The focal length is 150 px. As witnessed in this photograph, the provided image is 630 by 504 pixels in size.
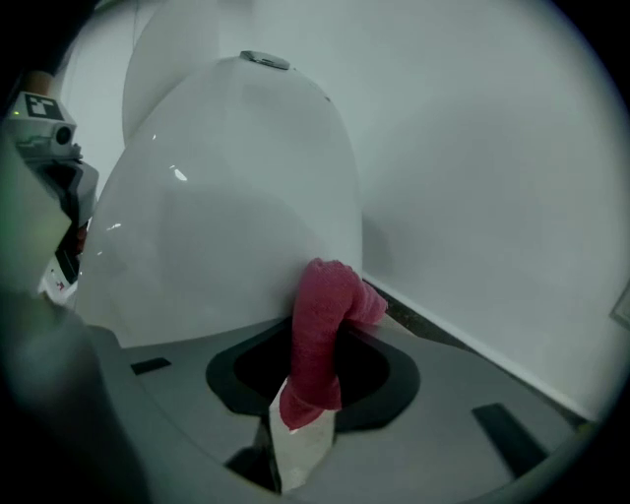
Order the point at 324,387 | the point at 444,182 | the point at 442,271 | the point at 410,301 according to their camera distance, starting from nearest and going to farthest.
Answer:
the point at 324,387 < the point at 444,182 < the point at 442,271 < the point at 410,301

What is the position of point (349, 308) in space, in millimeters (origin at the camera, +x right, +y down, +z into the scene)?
(23, 39, 93)

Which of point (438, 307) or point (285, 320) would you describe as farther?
point (438, 307)

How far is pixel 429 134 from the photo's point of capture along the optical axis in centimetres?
16.5

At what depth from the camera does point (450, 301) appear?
0.25 meters

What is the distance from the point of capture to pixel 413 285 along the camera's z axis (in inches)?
13.05

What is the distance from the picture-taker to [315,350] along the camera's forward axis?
0.08 m

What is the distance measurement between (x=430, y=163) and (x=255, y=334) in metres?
0.32

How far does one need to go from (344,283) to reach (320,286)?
1.4cm

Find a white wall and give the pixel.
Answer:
(493, 147)

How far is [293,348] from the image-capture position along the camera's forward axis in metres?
0.08

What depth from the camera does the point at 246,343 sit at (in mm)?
60

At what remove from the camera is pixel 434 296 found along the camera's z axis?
0.929ft

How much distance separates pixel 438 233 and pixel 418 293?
0.568 ft

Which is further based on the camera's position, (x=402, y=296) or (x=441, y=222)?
(x=402, y=296)

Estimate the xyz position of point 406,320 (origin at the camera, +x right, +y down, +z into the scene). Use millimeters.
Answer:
(272, 213, 381)

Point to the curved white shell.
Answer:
[236, 197]

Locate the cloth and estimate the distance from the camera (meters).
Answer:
(321, 330), 0.081 meters

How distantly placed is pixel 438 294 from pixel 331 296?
13.25 inches

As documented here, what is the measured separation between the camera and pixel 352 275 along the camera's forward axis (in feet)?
0.30
